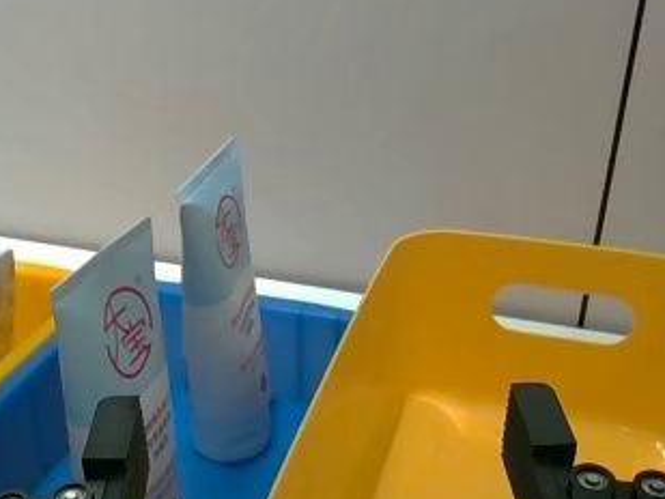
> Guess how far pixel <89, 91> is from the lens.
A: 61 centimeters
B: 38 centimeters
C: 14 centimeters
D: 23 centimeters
A: 61 centimeters
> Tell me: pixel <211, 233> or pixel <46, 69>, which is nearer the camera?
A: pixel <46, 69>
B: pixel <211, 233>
B: pixel <211, 233>
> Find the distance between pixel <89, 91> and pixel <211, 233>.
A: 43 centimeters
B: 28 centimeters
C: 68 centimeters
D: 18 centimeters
B: 28 centimeters
